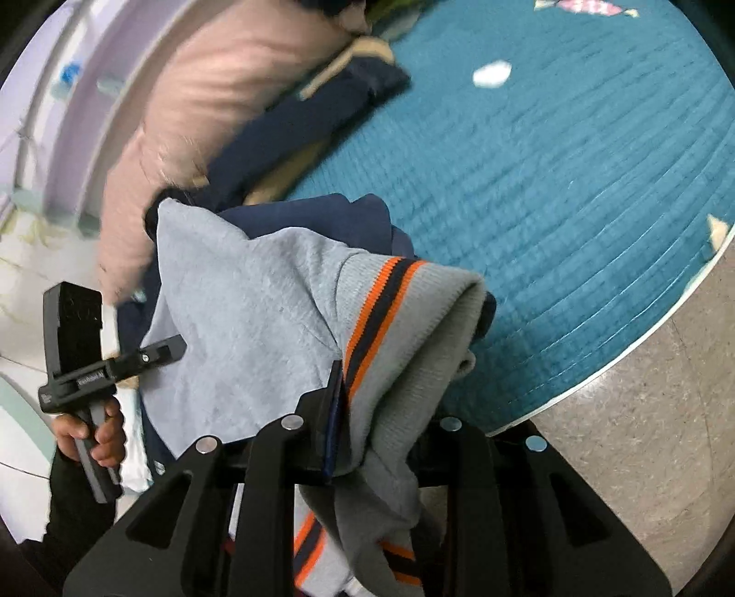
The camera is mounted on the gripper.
<question>What depth would a depth sensor at the camera report for the pink pillow located at <207, 92> (m)?</question>
<answer>0.323 meters</answer>
<question>Which lies at a shorter distance from the camera: point <254, 325> or point <176, 247>?</question>
<answer>point <254, 325></answer>
<question>Depth to point <423, 450>, please. Measure in m.</question>
<answer>0.075 meters</answer>
<question>In this picture, how far from the camera is point <390, 479> (m)?</question>
<answer>0.070 meters</answer>
<question>Please compute the straight-line distance between the pink pillow located at <207, 92> and point <251, 384>. Measure in m.</question>
<answer>0.481 meters</answer>
<question>in the picture how much farther away point <285, 120> is than point <251, 384>
Measure in m.</question>
<answer>0.146 meters</answer>
<question>Give the depth of point <483, 155> relative to the camera. Measure in m.</question>
<answer>0.187 meters</answer>
